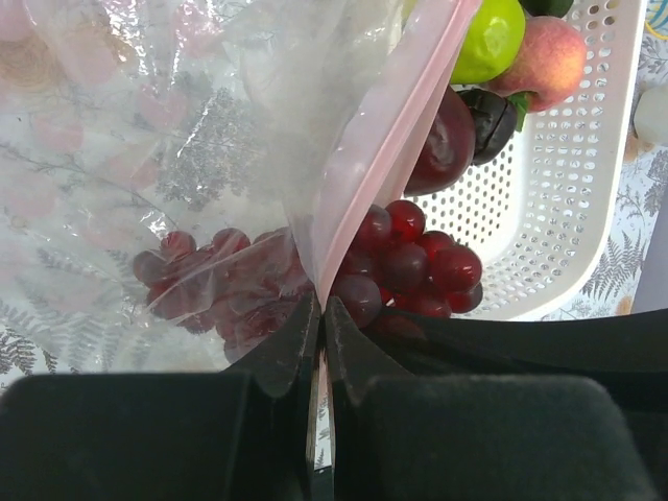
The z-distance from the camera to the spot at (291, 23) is 0.280 m.
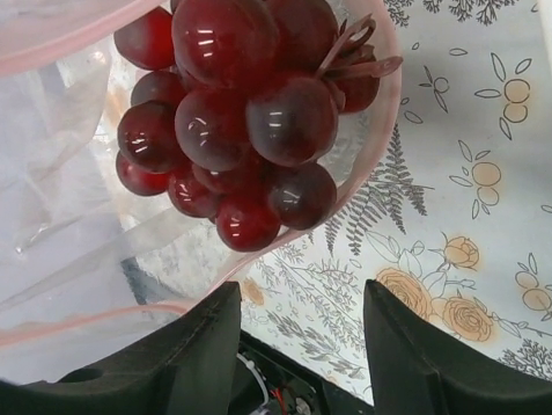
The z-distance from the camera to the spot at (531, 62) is 0.156 m.
